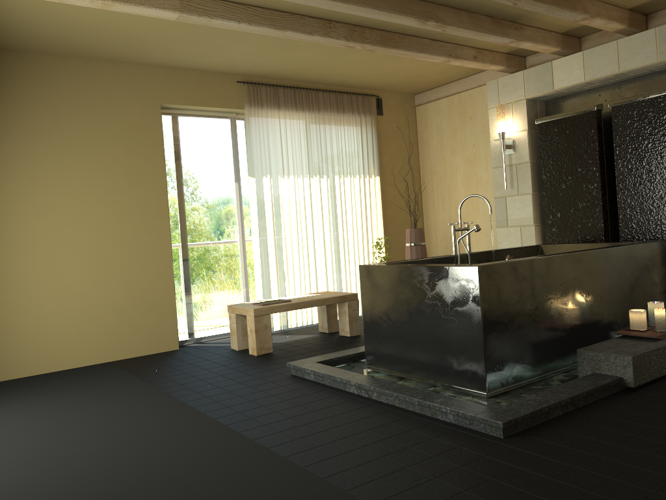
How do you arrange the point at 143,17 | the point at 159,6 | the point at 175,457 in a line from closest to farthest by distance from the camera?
the point at 175,457
the point at 159,6
the point at 143,17

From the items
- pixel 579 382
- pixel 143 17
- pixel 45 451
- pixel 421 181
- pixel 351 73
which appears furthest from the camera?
pixel 421 181

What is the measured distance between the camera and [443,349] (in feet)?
11.2

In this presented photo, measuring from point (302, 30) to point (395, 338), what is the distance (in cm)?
240

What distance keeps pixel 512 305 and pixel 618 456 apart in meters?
1.10

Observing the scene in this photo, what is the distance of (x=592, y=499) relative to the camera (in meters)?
2.00

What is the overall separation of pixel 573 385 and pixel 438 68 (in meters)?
4.02

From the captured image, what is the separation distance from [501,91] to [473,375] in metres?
3.57

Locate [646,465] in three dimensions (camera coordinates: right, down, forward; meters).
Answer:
(1.21, 0.87, 2.23)

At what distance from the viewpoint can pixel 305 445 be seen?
271 cm

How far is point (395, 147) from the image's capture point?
23.2ft

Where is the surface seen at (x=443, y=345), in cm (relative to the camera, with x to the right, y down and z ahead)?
(65, 61, 340)

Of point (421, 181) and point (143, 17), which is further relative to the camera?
point (421, 181)

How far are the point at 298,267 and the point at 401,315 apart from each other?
264cm

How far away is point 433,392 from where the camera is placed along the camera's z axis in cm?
338

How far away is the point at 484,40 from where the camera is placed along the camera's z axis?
191 inches

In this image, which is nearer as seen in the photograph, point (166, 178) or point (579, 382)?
point (579, 382)

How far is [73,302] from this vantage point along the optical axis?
4.92 m

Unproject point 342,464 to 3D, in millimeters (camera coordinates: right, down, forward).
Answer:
(40, 950, 2455)

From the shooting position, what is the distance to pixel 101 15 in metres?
4.13

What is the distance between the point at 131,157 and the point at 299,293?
219 cm

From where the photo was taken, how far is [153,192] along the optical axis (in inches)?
211

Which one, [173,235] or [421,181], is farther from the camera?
[421,181]
